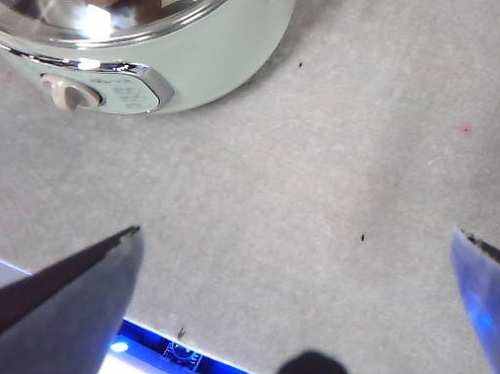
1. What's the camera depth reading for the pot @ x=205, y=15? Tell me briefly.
Depth: 27.6 cm.
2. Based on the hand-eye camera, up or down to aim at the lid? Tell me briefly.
That's a move up.
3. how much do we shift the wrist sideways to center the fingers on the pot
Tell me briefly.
About 6.2 cm to the left.
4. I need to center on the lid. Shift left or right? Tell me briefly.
Left!
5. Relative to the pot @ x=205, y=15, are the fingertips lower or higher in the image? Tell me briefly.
The fingertips are lower in the image.
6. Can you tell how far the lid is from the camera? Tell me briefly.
It's roughly 33.6 cm from the lens.
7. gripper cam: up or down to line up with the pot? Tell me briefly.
The answer is up.
